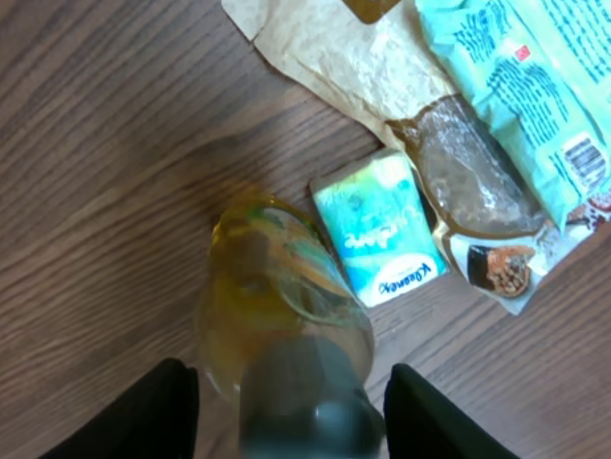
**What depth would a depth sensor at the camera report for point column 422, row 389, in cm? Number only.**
8.1

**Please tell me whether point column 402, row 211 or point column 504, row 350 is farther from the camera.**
point column 504, row 350

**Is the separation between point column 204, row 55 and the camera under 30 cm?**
Yes.

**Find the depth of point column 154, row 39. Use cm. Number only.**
21.2

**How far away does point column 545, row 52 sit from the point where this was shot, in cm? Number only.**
19.0

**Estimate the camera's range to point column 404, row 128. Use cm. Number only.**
21.0

